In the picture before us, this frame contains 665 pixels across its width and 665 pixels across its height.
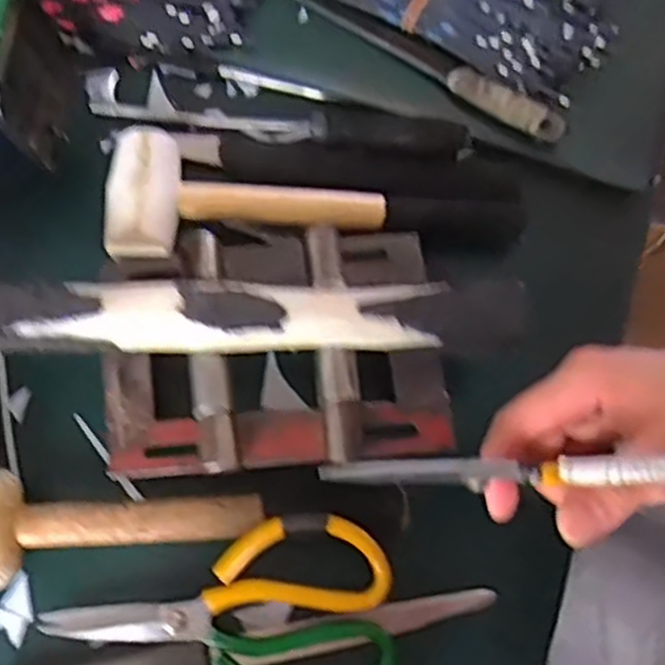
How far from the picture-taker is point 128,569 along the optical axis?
0.439m

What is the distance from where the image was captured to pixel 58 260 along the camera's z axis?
47.1 centimetres

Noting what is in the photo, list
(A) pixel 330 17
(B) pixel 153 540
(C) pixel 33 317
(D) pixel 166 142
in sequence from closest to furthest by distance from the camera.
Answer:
(C) pixel 33 317
(B) pixel 153 540
(D) pixel 166 142
(A) pixel 330 17

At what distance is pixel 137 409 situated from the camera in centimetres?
44.2

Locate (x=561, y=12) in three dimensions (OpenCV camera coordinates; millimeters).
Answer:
(152, -217, 546)

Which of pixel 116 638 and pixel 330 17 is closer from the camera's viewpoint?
pixel 116 638

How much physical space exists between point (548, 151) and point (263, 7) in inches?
8.71

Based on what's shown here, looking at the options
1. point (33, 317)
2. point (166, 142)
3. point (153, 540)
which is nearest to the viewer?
point (33, 317)

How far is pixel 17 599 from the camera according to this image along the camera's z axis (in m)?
0.437

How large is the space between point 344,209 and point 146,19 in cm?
20.0

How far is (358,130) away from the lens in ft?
1.698

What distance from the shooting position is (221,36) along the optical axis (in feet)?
1.750

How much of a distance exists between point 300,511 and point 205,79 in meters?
0.303

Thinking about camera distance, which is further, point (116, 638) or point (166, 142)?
point (166, 142)

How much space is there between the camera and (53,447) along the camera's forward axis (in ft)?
1.527

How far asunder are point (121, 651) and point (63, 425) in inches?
5.36

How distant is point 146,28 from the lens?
1.733 ft

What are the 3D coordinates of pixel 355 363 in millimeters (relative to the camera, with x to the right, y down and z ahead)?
(10, 17, 434)

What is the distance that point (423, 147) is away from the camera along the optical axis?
52.2 cm

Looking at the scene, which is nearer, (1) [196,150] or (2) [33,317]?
(2) [33,317]

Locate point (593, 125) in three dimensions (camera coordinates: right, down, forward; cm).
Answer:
(17.1, -14.0, 54.6)

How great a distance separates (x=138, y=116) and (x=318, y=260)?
0.179m

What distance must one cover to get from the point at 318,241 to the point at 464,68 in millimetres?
176
